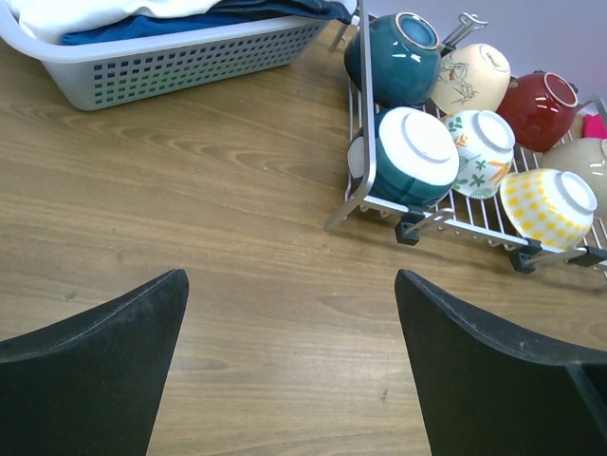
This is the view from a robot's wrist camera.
Q1. If the camera had to dodge the dish rack at (532, 254), which way should it dodge, left or right?
A1. left

Q2. Imagine wiping the image blank with a sideways stroke beginning at the left border. Does the teal bowl at (403, 40) vanish ahead of the centre point?
A2. no

